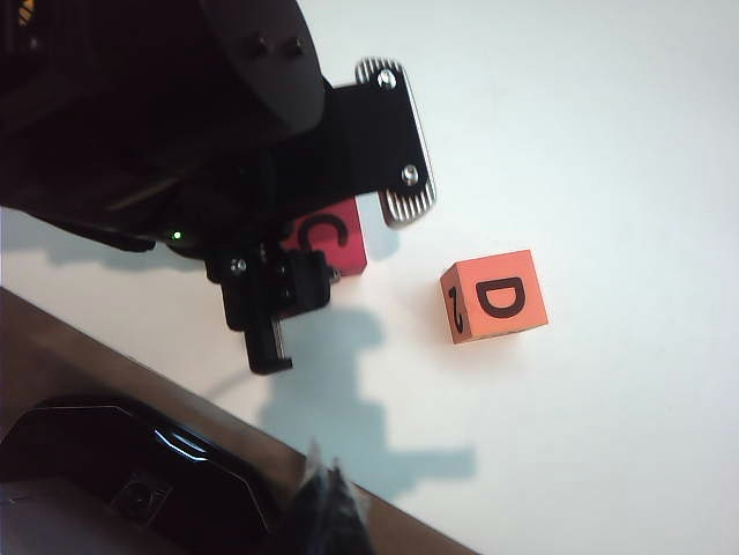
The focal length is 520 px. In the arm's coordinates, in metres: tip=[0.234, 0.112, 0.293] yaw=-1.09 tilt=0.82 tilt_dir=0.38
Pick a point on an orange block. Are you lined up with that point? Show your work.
Orange block: at (491, 291)
Where the gripper would land if lowered straight down: (325, 433)
Gap right in the picture ≈ 0.102 m
Gap up in the picture ≈ 0.090 m
Picture right, in the arm's axes = (cos(yaw), sin(yaw)) = (cos(-1.09), sin(-1.09)) = (0.462, -0.887)
Picture up, in the arm's axes = (-sin(yaw), cos(yaw)) = (0.887, 0.462)
Move = gap right · picture right + gap up · picture up = 0.102 · (0.462, -0.887) + 0.090 · (0.887, 0.462) = (0.127, -0.049) m
Goal = tip + move = (0.234, 0.112) + (0.127, -0.049) = (0.361, 0.063) m
Length of the move = √(0.127² + (-0.049)²) = 0.136 m
Lined up (within 0.02 m)? 0.136 ≥ 0.02, so no
